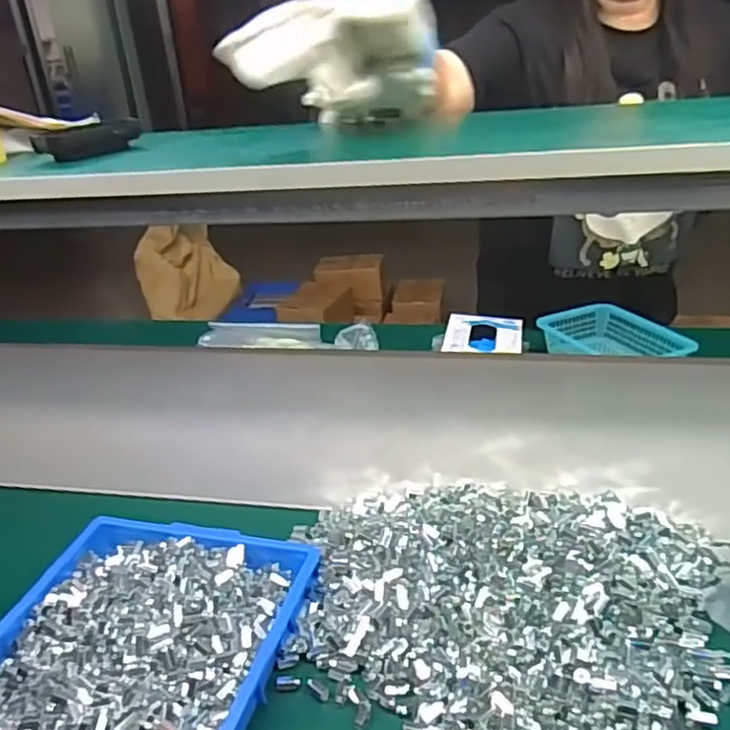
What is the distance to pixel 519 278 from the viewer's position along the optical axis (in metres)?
1.267

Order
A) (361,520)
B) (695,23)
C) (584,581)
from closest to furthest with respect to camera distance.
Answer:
1. (584,581)
2. (361,520)
3. (695,23)

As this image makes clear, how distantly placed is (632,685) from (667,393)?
0.358 metres

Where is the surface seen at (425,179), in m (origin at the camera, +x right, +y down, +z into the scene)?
(0.048, -0.150, 0.556)

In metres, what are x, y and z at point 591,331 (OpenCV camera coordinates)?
(0.405, -0.058, 1.230)

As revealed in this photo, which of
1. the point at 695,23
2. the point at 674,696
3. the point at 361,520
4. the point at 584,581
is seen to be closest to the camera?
the point at 674,696

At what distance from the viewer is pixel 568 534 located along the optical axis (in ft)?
2.284

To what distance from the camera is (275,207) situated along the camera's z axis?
1.918 feet

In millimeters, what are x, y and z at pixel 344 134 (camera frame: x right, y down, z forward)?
(-24, -255, 757)

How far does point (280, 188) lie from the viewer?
0.576 meters

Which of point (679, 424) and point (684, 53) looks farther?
point (684, 53)

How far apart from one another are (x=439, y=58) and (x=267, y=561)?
0.692m

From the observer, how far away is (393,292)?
2.823 m

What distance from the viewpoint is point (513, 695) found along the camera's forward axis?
0.565 meters

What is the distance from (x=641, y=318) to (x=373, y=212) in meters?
0.789

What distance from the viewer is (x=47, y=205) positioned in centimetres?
61.4

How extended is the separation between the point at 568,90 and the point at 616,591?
740 mm

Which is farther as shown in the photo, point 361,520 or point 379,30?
point 361,520

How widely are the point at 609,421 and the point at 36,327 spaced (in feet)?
5.445

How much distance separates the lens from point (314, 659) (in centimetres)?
63.5

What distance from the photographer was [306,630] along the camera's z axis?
0.660 metres

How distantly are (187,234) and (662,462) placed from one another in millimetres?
2369

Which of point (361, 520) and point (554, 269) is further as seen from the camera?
point (554, 269)
